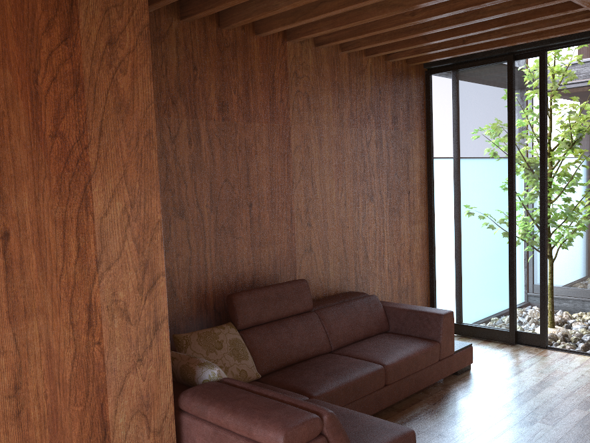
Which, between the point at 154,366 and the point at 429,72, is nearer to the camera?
the point at 154,366

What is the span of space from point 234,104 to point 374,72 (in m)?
1.47

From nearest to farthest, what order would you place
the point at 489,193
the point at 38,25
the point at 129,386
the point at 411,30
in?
the point at 38,25
the point at 129,386
the point at 411,30
the point at 489,193

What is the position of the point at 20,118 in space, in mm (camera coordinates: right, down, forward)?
(-867, -324, 1874)

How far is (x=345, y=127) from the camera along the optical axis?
434 centimetres

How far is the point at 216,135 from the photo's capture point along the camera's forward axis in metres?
3.49

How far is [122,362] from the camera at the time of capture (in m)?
2.14

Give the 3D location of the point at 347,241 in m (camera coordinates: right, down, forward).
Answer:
(0.39, 0.15, 4.38)

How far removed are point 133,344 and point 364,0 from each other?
2.09m

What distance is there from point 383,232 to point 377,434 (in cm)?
242

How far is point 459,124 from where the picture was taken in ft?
16.1

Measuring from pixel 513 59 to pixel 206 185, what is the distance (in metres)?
2.67

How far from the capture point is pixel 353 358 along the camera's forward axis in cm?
352

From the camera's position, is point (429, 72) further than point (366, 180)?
Yes

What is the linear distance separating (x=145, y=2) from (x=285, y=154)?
1818 mm

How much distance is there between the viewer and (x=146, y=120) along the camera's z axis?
2198 millimetres

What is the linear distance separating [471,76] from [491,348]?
2.19 m

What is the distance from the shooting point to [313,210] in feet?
13.5

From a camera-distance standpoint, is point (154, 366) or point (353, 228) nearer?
point (154, 366)

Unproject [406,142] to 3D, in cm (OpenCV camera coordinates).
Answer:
(92, -65, 491)

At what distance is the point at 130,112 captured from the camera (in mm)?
2151

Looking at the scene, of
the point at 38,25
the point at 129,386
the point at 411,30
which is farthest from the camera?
the point at 411,30

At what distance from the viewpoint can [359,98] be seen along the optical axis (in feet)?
14.6
